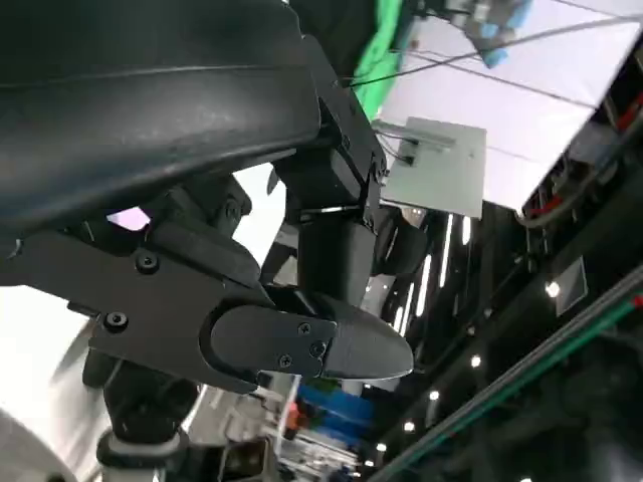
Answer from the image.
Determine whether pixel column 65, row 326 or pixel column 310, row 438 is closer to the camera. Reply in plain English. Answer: Pixel column 65, row 326 is the nearer one.
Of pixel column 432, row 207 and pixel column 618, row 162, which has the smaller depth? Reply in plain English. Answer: Pretty sure it's pixel column 432, row 207.
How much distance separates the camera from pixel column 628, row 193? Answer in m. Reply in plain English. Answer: Roughly 2.63 m from the viewpoint.
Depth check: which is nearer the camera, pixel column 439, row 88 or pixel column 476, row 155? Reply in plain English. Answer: Pixel column 476, row 155, by the look of it.
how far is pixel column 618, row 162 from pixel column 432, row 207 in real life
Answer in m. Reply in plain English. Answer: Estimated: 2.46 m.
